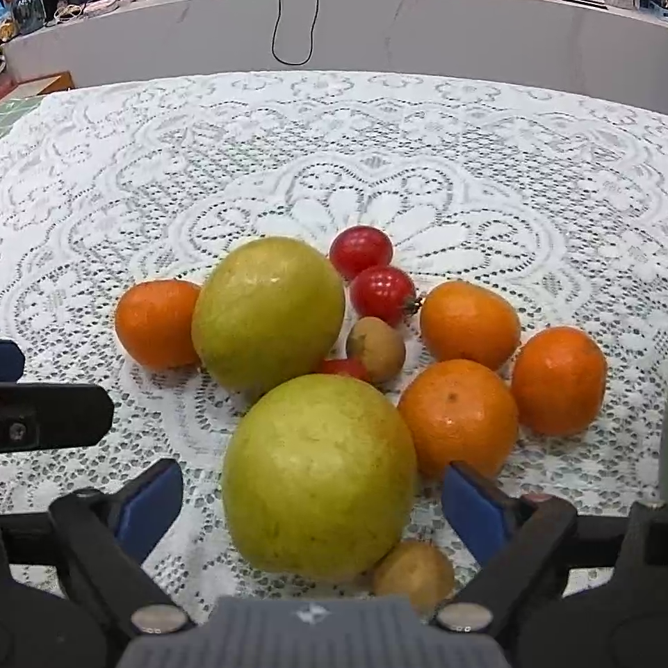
[request] What gripper opening do I need for the yellow-green fruit seen at <319, 477> (inches)? Answer in JSON.
[reply] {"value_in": 2.4}
